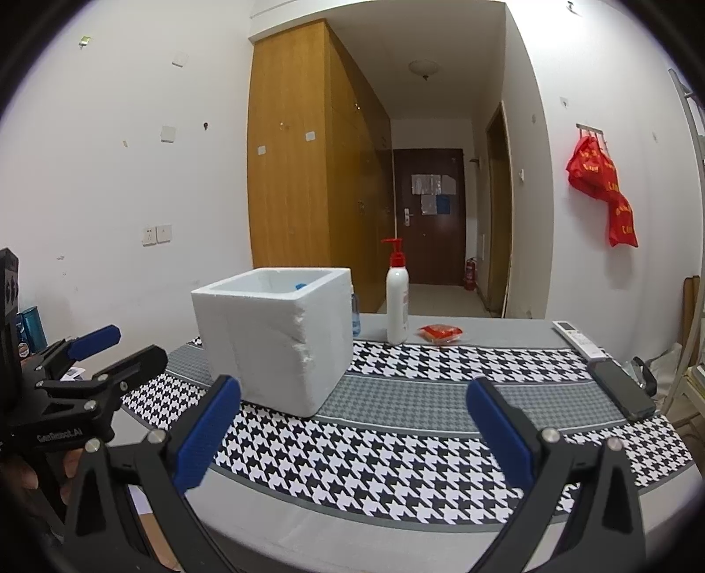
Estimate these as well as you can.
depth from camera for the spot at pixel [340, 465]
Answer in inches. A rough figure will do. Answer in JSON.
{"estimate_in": 10}
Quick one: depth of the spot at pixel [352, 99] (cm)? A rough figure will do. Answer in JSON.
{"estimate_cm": 176}
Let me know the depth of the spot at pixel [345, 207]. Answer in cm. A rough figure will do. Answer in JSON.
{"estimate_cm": 180}
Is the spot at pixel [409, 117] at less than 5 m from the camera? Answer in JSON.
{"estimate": true}
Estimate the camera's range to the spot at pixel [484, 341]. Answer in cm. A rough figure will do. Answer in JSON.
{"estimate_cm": 49}
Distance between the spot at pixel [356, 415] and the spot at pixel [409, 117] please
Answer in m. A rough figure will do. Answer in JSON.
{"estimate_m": 4.22}
